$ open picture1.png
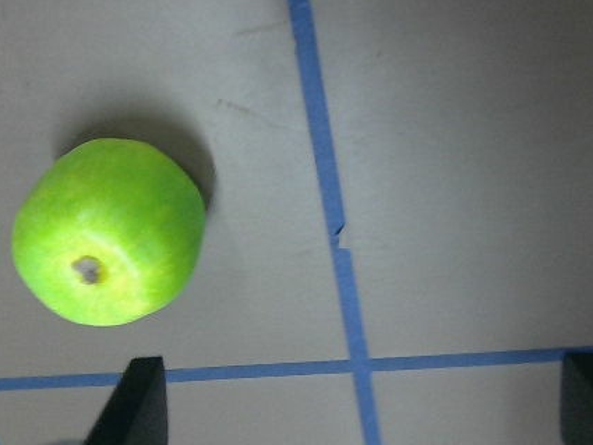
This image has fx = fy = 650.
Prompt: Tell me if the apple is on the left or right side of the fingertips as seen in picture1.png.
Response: left

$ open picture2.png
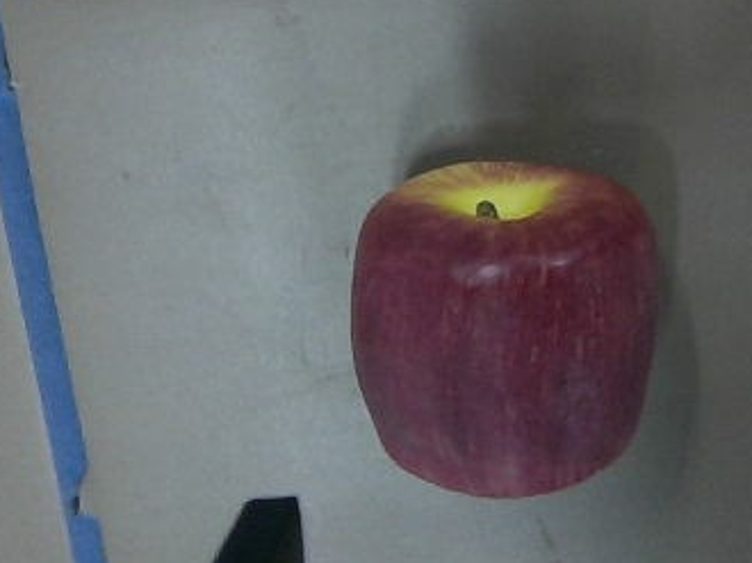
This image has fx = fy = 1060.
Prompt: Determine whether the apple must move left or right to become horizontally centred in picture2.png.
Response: left

